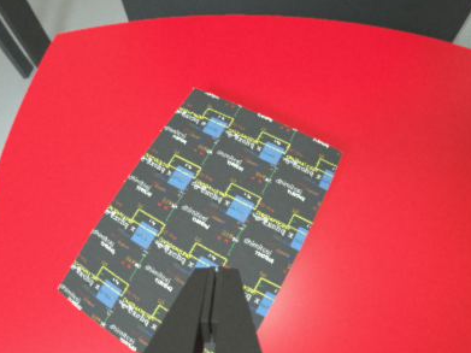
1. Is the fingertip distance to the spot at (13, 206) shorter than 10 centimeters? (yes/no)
No
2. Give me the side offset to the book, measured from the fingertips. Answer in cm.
left 2.0
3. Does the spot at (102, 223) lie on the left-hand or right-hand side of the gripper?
left
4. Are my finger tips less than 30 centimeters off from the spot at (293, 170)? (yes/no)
Yes
